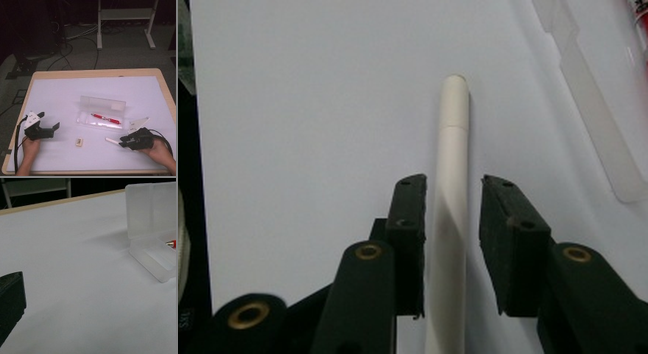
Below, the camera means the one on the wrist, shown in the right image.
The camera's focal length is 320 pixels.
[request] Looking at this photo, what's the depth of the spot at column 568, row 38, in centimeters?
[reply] Its depth is about 15.6 cm.
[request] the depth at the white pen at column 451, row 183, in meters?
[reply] I'd estimate 0.127 m.
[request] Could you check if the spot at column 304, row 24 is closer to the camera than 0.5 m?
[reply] yep
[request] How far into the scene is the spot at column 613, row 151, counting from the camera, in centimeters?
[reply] 13.1 cm, roughly.
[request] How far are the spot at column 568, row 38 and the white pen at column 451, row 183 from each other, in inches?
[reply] approx 3.9 in
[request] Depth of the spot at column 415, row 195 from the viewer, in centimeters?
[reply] Maybe 8.8 cm.
